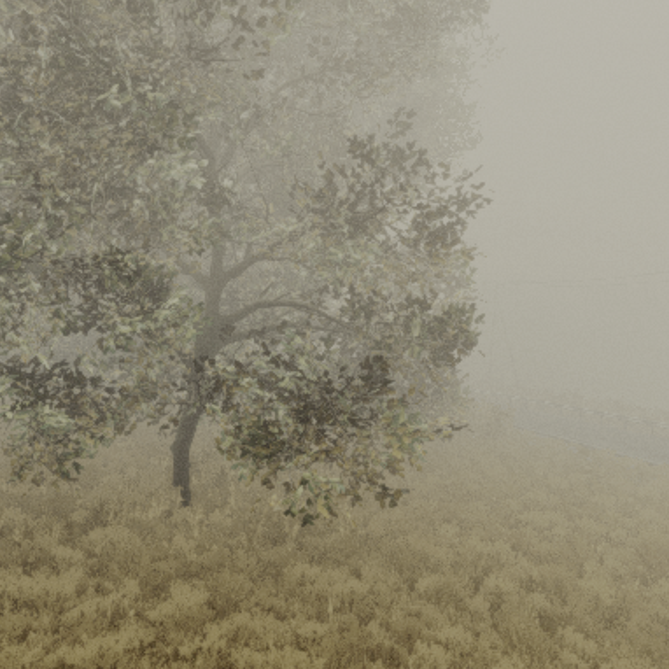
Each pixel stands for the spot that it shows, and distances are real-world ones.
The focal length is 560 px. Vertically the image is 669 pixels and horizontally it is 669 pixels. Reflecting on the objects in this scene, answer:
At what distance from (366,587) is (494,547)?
333 cm

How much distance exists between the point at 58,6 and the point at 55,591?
749 centimetres

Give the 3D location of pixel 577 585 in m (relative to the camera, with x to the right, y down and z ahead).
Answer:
(4.04, 4.13, 9.55)

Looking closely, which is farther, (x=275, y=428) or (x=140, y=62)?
(x=275, y=428)

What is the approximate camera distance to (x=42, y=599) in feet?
25.9

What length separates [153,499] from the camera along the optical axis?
470 inches

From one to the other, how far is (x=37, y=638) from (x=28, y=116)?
21.2ft

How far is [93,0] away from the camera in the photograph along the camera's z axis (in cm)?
687

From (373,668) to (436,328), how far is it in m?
6.26

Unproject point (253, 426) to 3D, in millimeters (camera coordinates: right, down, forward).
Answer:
(-1392, 1551, 9895)

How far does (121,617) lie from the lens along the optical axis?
26.8 ft

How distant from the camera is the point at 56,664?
668 centimetres

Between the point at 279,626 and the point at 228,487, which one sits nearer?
the point at 279,626

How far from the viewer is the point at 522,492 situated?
16.2 meters

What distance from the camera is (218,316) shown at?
12.9m

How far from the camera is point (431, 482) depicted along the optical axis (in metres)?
15.9

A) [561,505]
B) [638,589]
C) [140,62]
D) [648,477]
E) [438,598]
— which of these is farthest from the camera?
[648,477]

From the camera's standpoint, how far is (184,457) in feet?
42.7

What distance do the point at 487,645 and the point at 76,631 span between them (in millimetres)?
4956

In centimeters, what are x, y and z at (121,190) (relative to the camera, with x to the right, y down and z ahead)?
(-350, -241, 919)

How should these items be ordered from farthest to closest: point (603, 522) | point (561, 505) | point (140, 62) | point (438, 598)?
point (561, 505) > point (603, 522) > point (438, 598) > point (140, 62)

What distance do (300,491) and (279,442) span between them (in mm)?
866
